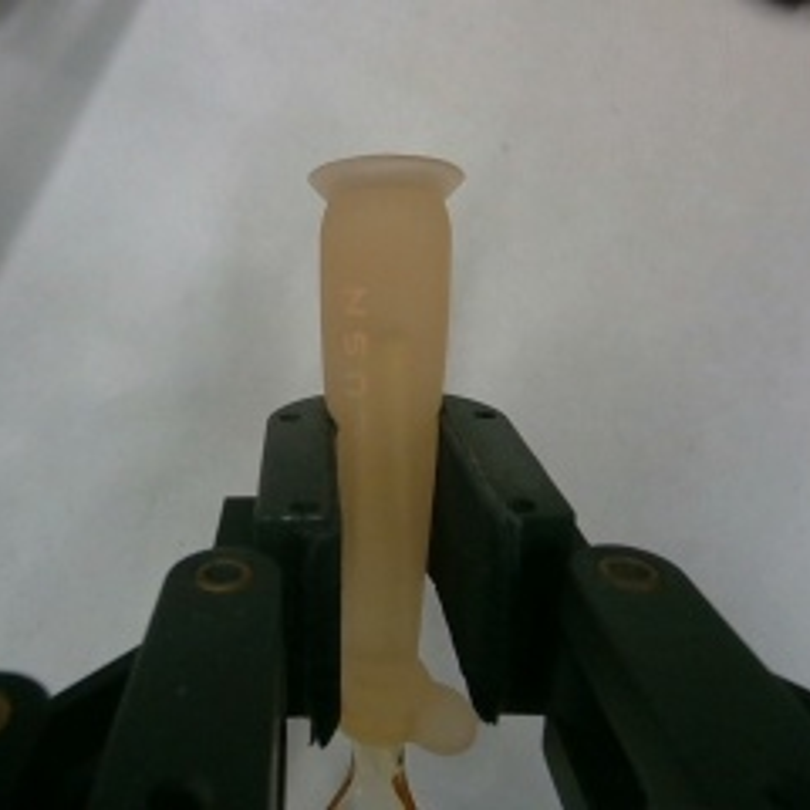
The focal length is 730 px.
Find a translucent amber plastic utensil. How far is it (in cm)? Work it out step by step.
Location: (386, 217)
Endpoints: (385, 156), (400, 747)
Size in the image = √((400 - 385)² + (747 - 156)²) = 591 px
Real size ≈ 6.7 cm
Distance = focal length × real size / size in the image = 730 × 6.7 / 591 = 8.3 cm
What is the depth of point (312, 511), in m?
0.073
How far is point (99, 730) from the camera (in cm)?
6.2
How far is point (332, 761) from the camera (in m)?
0.106
